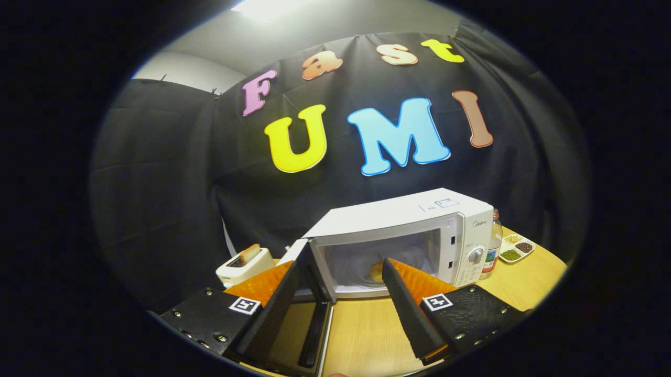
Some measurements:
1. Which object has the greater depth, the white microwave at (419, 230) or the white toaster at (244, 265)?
the white toaster
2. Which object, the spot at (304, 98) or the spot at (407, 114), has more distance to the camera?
the spot at (304, 98)
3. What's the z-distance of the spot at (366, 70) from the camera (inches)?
22.1in
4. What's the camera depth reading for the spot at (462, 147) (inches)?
20.2in
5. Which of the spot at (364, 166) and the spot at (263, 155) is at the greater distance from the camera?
the spot at (263, 155)
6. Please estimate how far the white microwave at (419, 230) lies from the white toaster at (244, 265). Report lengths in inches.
18.1in
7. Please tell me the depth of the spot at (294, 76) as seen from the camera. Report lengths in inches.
25.9in
